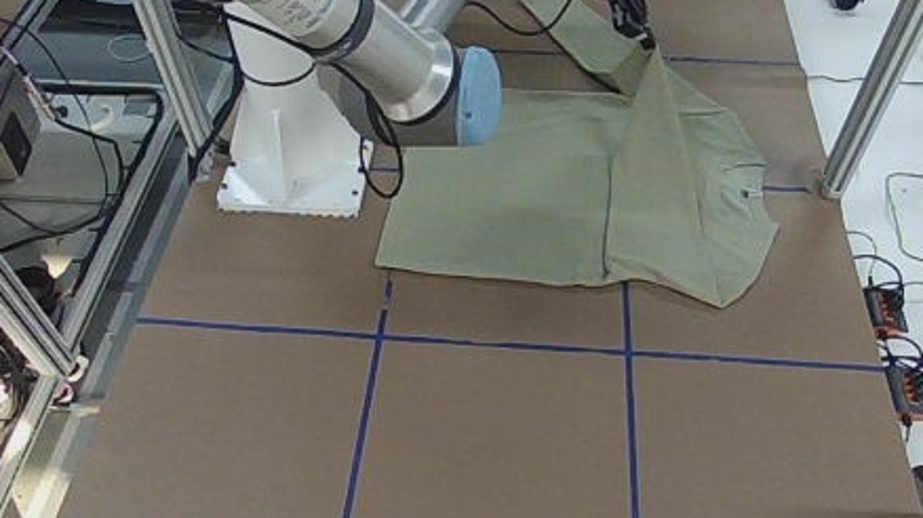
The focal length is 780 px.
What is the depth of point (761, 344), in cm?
125.3
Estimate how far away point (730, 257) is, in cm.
134.9
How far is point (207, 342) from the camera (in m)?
1.252
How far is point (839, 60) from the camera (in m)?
1.869
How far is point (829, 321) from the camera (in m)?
1.275
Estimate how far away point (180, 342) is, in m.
1.247
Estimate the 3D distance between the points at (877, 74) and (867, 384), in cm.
49.0
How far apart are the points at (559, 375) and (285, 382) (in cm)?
42.4
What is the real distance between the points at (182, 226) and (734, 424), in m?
0.999
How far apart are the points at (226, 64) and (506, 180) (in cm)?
52.3
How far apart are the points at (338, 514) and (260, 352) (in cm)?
31.6
